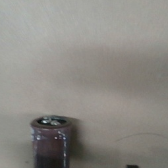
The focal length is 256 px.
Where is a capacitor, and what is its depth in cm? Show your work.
Location: (52, 161)
Opposite edges: (33, 163), (69, 163)
Size in the image = 69 - 33 = 36 px
True size: about 2.6 cm
Depth = focal length * true size / size in the image = 256 * 2.6 / 36 = 18.5 cm
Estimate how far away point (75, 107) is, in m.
0.20
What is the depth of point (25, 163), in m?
0.21
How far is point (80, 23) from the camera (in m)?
0.19
